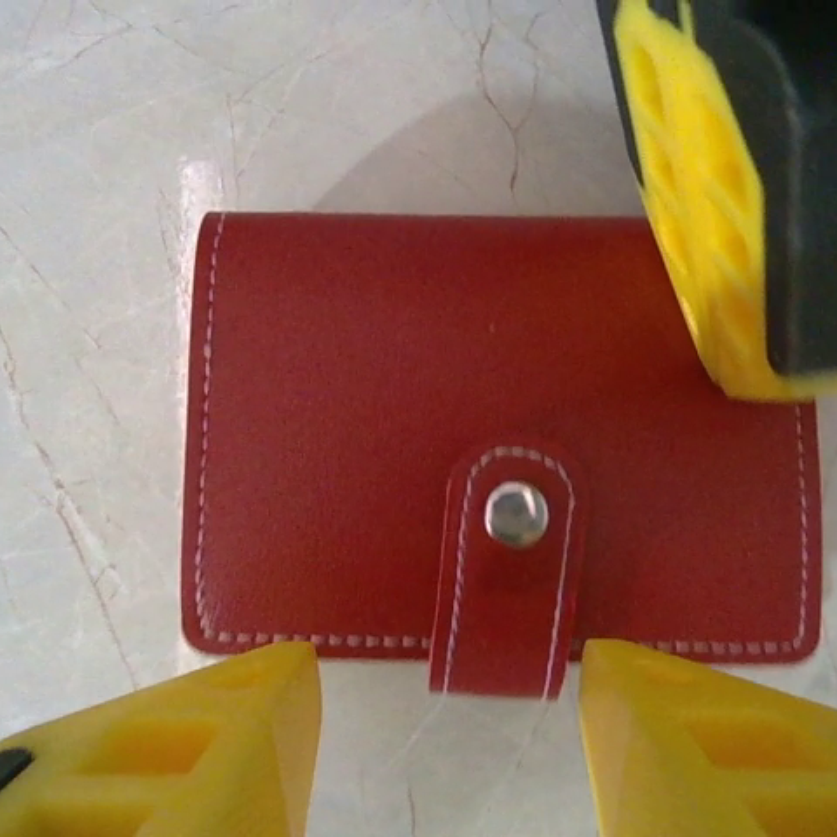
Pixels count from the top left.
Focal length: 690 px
Which one is less deep in the scene, the red card holder @ [497, 435] or the table @ [46, 349]?

red card holder

need width of the red card holder @ [497, 435]
Use centimetres. Leave out the unit.

10.2

